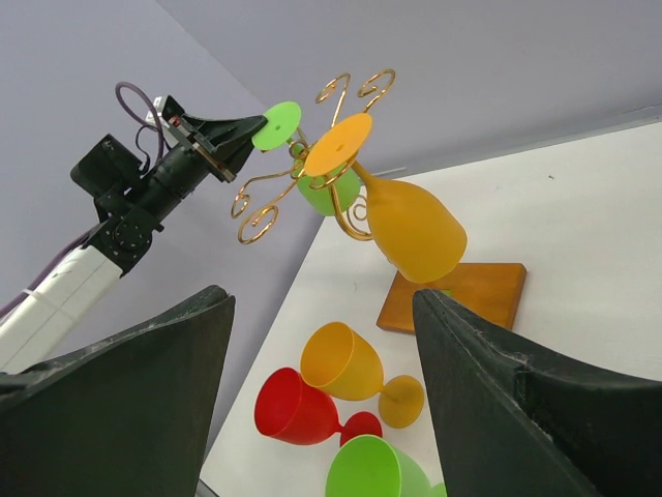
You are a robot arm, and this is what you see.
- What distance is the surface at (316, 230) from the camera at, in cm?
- 101.8 cm
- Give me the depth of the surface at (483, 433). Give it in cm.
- 8.5 cm
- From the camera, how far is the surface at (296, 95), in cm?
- 86.2 cm
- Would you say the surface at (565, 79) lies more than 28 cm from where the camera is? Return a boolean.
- True
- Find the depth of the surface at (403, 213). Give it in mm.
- 383 mm
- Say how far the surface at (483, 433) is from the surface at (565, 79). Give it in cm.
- 66.6 cm
